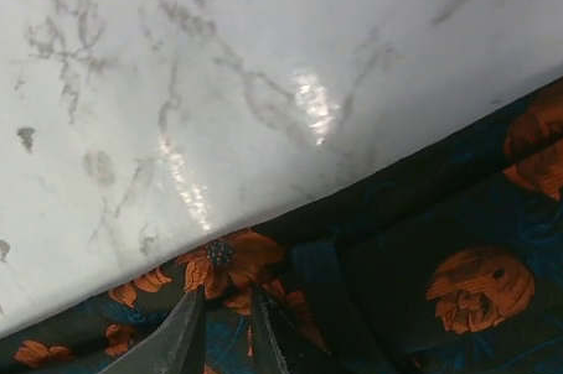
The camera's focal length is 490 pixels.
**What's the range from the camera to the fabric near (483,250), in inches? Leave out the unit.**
4

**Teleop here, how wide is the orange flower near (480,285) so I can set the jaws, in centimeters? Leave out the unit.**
2

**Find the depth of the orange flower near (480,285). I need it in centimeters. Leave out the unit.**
11

